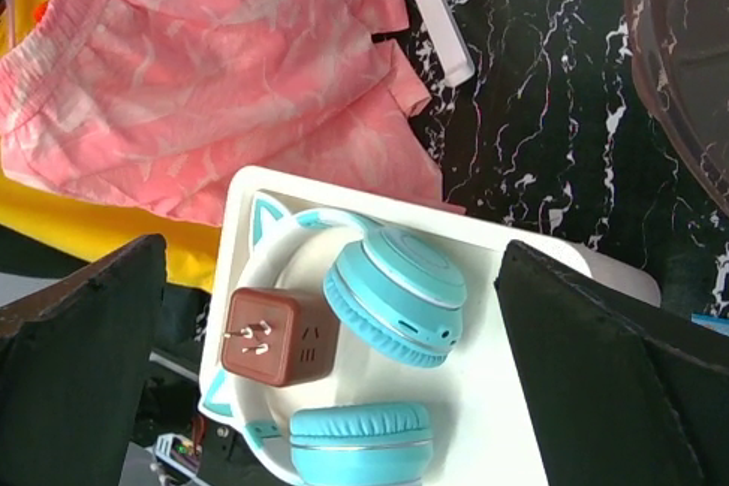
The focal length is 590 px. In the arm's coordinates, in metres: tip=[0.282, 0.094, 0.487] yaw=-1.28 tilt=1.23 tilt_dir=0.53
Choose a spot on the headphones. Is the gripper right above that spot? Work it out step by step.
Headphones: pixel (358, 458)
Where the gripper would land: (626, 313)
Error right in the picture ~ -0.094 m
Error up in the picture ~ -0.081 m
Picture right, in the arm's axes = (cos(yaw), sin(yaw)) = (cos(-1.28), sin(-1.28)) = (0.287, -0.958)
Picture up, in the arm's axes = (-sin(yaw), cos(yaw)) = (0.958, 0.287)
Move = error right * picture right + error up * picture up = -0.094 * (0.287, -0.958) + (-0.081) * (0.958, 0.287) = (-0.105, 0.067) m
Goal = tip + move = (0.282, 0.094) + (-0.105, 0.067) = (0.177, 0.161) m
Distance to move = sqrt((-0.105)**2 + 0.067**2) = 0.125 m
Lined up (within 0.02 m)? 0.125 >= 0.02, so no
